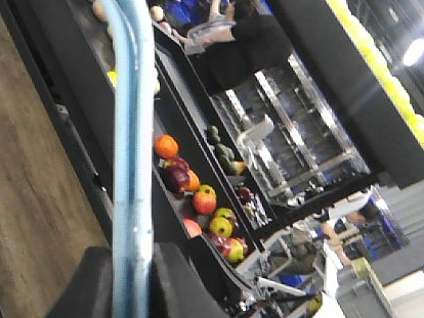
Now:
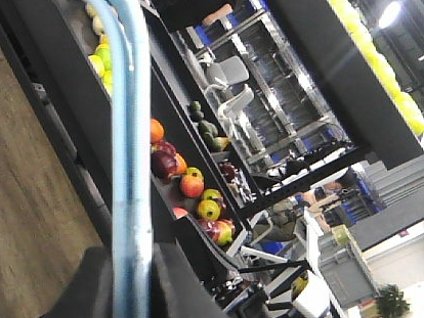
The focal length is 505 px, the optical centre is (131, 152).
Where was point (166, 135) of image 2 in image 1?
[180, 152]
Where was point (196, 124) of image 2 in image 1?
[212, 147]
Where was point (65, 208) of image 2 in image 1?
[78, 217]
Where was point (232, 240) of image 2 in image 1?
[244, 258]
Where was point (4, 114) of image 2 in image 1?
[24, 125]
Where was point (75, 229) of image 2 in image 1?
[87, 238]
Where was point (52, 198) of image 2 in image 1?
[66, 208]
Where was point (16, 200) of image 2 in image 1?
[31, 209]
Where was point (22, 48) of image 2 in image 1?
[43, 63]
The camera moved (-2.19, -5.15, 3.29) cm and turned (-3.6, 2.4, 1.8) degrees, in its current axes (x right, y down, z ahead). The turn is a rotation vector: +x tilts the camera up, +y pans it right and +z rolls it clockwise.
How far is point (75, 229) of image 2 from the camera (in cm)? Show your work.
Same point in image 1: (87, 238)
Lens distortion: small
Corrected for the turn = (87, 238) rotated by (3.6, -2.4, -1.8) degrees = (68, 208)
Parallax in y = 208 - 229 = -21 px
Pixels from centre = 208 - 152 = 56 px
Depth = (focal length · move down - pixels from centre · move ahead) / parallax = (505 · (-5.15) - 56 · 3.29) / (-21) = (-2600.75 - 184.24) / (-21) = -2784.99 / (-21) = 132.6 cm
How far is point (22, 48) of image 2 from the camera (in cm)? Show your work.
Same point in image 1: (43, 63)
Lens distortion: small
Corrected for the turn = (43, 63) rotated by (3.6, -2.4, -1.8) degrees = (16, 32)
Parallax in y = 32 - 48 = -16 px
Pixels from centre = 32 - 152 = -120 px
Depth = (focal length · move down - pixels from centre · move ahead) / parallax = (505 · (-5.15) - (-120) · 3.29) / (-16) = (-2600.75 - (-394.8)) / (-16) = -2205.95 / (-16) = 137.9 cm
